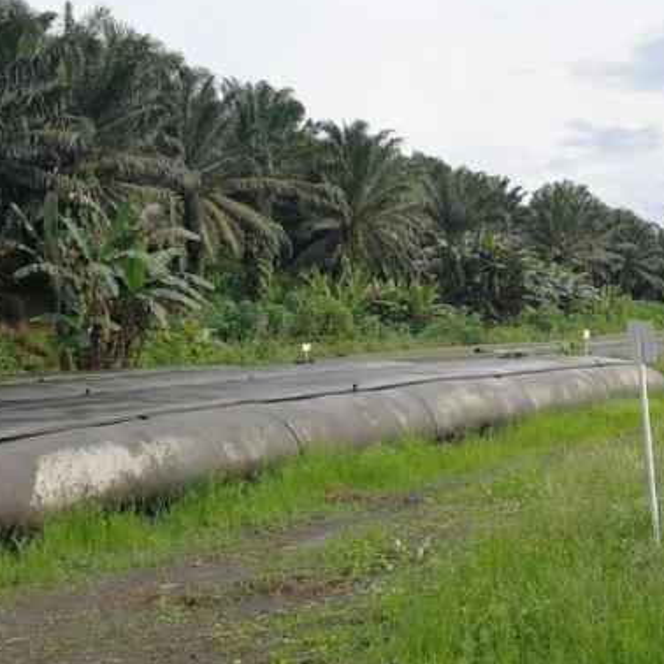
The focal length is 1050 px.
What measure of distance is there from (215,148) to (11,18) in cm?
1010

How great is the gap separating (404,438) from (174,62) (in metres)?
25.9

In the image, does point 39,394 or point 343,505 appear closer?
point 343,505

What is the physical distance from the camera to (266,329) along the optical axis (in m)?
32.4

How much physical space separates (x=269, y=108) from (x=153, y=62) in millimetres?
9598

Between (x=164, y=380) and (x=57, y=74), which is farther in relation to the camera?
(x=57, y=74)

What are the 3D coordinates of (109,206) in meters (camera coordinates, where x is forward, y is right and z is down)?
(29.58, -6.16, -3.47)

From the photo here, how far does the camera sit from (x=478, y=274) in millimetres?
44152

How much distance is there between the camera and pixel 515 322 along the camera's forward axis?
142ft

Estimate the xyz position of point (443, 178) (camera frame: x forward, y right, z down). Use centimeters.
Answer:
(4823, 511, -700)

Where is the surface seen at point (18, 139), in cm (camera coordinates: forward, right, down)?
(2524, -738, -452)

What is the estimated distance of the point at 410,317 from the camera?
38.6m

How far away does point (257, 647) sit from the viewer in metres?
5.09

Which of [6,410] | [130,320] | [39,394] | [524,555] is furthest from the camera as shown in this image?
[130,320]

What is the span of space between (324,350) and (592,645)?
1039 inches

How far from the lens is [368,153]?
3808 centimetres

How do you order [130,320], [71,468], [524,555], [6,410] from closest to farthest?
1. [524,555]
2. [71,468]
3. [6,410]
4. [130,320]

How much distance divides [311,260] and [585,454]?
3142 cm

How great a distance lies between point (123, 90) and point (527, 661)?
2524 centimetres

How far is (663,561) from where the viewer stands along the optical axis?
5.53m

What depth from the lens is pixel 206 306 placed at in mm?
30560

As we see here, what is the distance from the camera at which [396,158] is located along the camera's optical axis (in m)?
38.8
